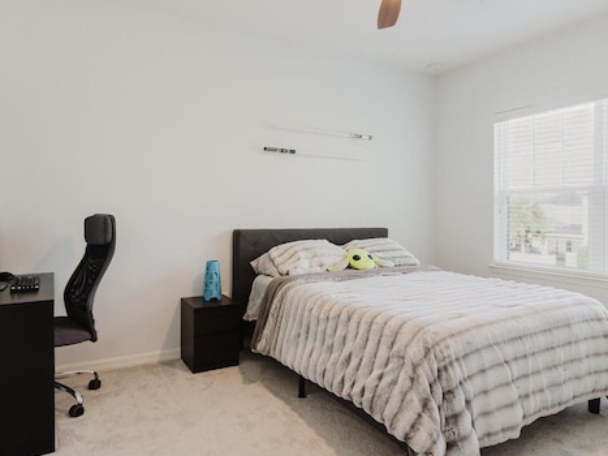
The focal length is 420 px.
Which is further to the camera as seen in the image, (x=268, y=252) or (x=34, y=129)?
(x=268, y=252)

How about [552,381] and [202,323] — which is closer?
[552,381]

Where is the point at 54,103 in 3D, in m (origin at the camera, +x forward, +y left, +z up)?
(3.09, 1.80, 0.90)

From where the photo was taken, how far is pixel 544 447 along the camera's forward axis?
2.15 metres

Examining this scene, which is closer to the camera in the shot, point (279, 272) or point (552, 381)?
point (552, 381)

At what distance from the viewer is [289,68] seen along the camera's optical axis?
402 centimetres

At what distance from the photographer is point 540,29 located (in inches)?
144

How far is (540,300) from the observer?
7.92 feet

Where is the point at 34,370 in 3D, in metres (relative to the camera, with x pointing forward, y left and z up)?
(2.09, 1.32, -0.70)

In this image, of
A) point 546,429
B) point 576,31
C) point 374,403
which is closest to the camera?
point 374,403

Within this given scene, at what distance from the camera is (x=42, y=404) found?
2105mm

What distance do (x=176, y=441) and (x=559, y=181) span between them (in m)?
3.71

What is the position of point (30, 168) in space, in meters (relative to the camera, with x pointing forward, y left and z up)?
(3.02, 1.93, 0.42)

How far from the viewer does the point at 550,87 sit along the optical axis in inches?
150

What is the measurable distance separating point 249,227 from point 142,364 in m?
1.41

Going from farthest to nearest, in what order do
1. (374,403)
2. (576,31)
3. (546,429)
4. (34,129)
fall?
(576,31) > (34,129) > (546,429) > (374,403)

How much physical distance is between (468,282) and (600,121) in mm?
1843

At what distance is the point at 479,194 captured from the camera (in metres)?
4.51

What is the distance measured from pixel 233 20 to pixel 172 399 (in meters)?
2.96

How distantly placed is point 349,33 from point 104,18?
1.99 meters

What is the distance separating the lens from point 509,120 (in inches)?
166

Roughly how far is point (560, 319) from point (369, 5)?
259cm

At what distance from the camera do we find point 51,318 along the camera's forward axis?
212 centimetres
